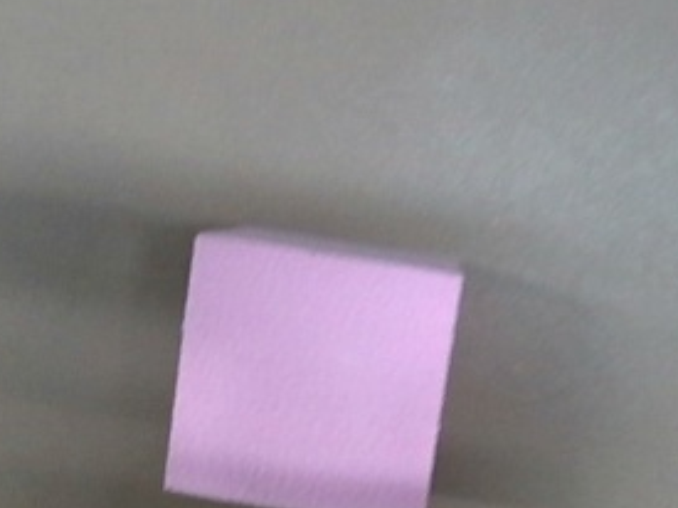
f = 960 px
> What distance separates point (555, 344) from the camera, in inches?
The camera is separated from point (555, 344) by 10.5 in.
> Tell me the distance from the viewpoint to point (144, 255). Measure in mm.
From the viewpoint of this photo, point (144, 255) is 276 mm away.
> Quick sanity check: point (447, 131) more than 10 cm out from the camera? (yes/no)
Yes
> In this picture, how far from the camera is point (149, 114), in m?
The range from the camera to point (149, 114) is 0.274 m.
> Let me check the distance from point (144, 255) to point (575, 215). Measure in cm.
distance from point (144, 255) to point (575, 215) is roughly 12.3 cm
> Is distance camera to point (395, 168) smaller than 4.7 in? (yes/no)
No
